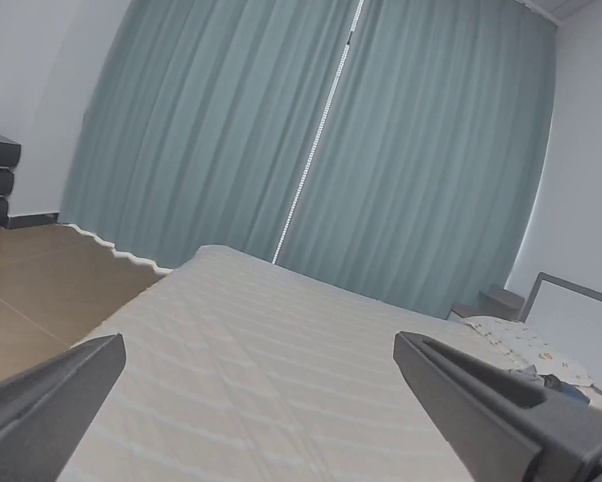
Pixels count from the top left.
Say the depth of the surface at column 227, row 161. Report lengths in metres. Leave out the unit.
1.773

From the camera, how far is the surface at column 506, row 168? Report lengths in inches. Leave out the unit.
74.1

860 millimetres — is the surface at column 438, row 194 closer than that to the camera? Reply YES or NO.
NO

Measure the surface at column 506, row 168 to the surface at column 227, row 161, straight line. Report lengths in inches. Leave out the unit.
76.4

